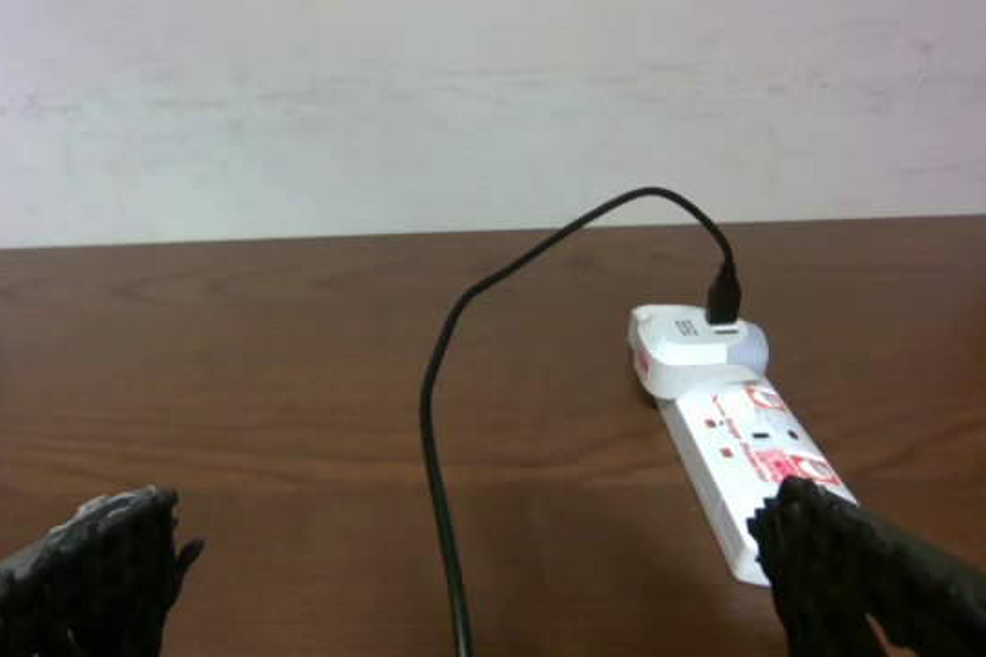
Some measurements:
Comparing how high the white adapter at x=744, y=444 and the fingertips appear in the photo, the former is higher.
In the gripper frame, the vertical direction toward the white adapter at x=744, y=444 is down.
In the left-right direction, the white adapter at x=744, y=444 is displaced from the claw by 144 mm right.
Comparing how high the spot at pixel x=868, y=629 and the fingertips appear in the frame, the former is lower.
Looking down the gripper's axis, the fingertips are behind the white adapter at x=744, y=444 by 175 mm.
